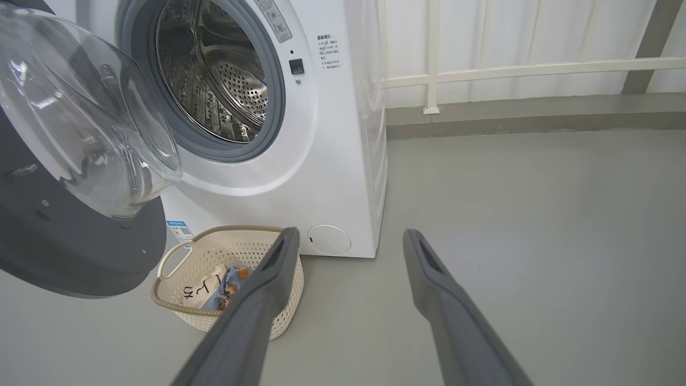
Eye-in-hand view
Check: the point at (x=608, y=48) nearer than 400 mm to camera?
no

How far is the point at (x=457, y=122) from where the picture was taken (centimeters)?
110.5 cm

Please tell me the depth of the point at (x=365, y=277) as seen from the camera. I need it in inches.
24.1 in

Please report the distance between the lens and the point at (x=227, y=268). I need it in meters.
0.673 m

